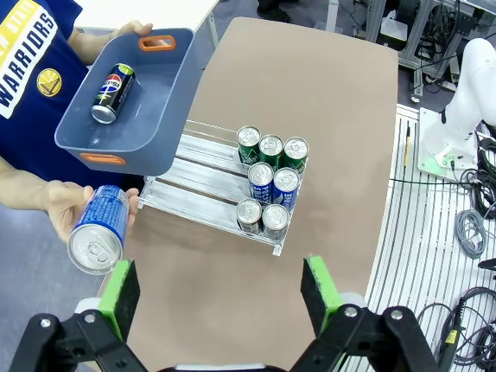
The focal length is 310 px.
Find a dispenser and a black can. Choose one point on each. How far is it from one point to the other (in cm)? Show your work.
Dispenser: at (193, 187), depth: about 77.3 cm
Black can: at (113, 92), depth: about 56.1 cm
Difference across the image: about 23.8 cm
Depth difference = 77.3 - 56.1 = 21.2 cm
Distance = sqrt(difference across the image^2 + depth difference^2) = sqrt(23.8^2 + 21.2^2) = 31.9 cm
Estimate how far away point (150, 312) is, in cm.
66.1
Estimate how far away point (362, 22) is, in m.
2.194
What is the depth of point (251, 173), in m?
0.621
